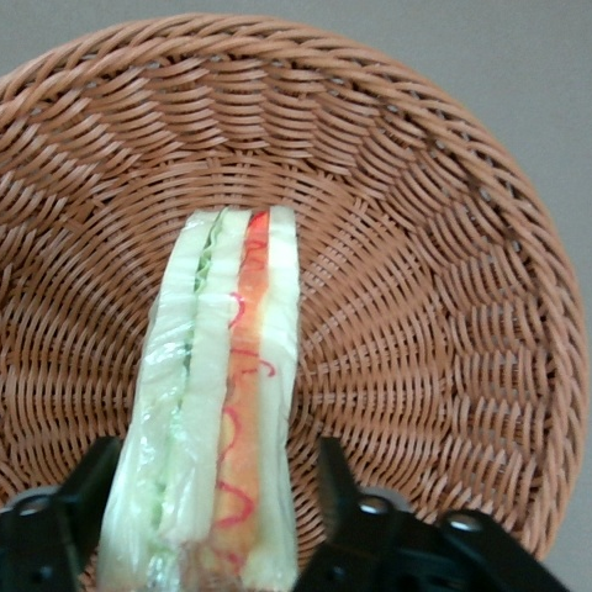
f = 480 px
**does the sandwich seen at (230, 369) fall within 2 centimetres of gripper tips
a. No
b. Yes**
a

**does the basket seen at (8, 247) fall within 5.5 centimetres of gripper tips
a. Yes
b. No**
b

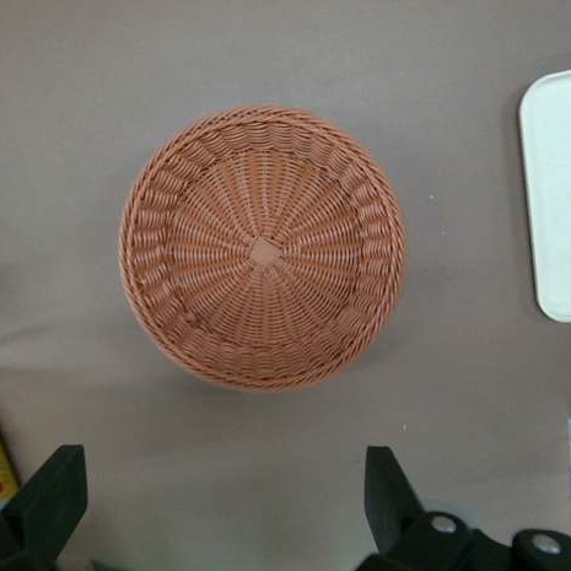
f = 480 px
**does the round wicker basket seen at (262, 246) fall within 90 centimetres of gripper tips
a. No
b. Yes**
b

